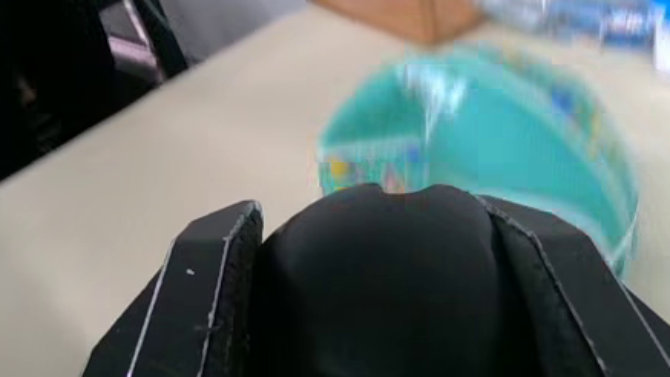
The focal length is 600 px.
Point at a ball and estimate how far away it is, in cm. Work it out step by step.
Pixel: (491, 127)
Edges: (346, 101), (635, 183)
Size in the image = √((635 - 346)² + (183 - 101)²) = 300 px
Real size ≈ 15.9 cm
Distance = focal length · real size / size in the image = 600 · 15.9 / 300 = 31.8 cm
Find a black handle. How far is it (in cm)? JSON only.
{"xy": [374, 324], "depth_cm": 6.9}
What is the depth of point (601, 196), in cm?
27.9
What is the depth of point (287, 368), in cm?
7.1
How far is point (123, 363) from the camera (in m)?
0.06
